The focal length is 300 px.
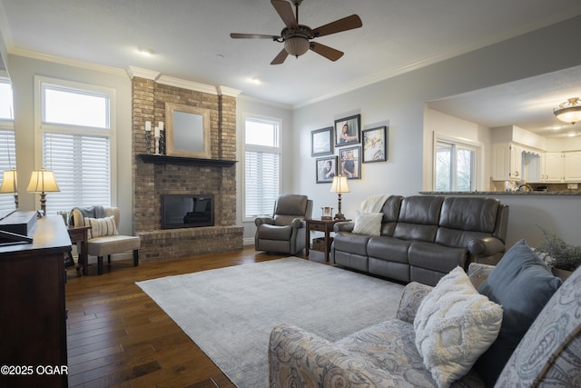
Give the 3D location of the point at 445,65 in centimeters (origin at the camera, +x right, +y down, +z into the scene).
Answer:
(219, -181, 423)

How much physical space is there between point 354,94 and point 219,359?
192 inches

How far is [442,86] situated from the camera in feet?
14.0

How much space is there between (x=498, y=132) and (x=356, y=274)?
5009mm

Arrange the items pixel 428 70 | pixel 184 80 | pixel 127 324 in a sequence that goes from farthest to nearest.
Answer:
pixel 184 80
pixel 428 70
pixel 127 324

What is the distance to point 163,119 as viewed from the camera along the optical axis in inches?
207

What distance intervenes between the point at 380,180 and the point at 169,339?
398cm

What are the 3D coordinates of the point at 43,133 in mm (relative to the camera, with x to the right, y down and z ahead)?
(-3597, -884, 4352)

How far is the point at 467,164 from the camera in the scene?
6109mm

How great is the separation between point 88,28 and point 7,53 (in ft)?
4.95

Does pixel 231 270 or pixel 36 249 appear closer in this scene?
pixel 36 249

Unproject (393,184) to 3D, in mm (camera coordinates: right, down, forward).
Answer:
(1692, -149, 4914)

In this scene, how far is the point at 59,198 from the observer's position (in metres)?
4.48

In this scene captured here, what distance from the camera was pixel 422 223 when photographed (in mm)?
4059

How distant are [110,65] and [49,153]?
1615 millimetres

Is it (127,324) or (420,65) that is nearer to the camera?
(127,324)

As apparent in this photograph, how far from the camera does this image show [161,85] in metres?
5.21

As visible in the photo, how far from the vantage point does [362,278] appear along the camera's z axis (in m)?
3.90

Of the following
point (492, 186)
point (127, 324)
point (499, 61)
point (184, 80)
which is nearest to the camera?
point (127, 324)

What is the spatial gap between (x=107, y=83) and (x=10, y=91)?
1890 millimetres

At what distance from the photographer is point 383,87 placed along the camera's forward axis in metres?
5.04

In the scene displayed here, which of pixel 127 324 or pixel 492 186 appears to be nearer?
pixel 127 324

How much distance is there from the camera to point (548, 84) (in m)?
3.91
